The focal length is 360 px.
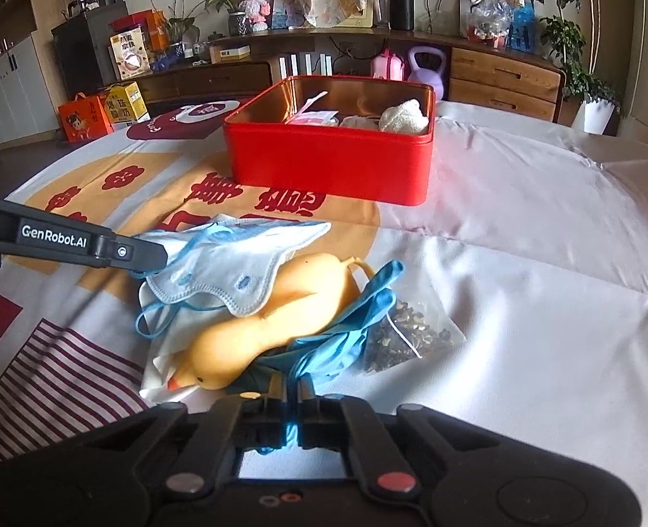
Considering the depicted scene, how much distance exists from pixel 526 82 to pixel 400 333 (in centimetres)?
152.9

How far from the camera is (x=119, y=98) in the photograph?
166.4 centimetres

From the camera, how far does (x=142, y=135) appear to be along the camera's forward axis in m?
0.459

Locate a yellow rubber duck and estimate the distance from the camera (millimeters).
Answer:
(271, 324), 159 millimeters

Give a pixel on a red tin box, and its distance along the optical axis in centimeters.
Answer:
(328, 160), 27.7 centimeters

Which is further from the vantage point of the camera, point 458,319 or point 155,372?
point 458,319

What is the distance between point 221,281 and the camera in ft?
0.540

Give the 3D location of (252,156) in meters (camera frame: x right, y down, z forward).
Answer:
(-0.060, -0.093, 0.293)

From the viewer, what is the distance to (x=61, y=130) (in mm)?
2028

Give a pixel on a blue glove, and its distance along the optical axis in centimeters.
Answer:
(348, 324), 15.7 centimeters

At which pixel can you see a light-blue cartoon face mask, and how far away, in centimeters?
[232,267], 16.6 centimeters

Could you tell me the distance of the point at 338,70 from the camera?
1709mm

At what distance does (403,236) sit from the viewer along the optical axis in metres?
0.240

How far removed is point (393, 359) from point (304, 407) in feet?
0.283

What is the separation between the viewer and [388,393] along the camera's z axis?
16.3 cm

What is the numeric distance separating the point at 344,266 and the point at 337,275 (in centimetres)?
1.0

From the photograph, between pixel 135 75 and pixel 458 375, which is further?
pixel 135 75

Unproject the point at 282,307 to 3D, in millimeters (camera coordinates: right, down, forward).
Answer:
(-18, 20, 159)

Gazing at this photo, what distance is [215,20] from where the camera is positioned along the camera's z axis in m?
1.661

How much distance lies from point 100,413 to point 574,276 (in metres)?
0.315
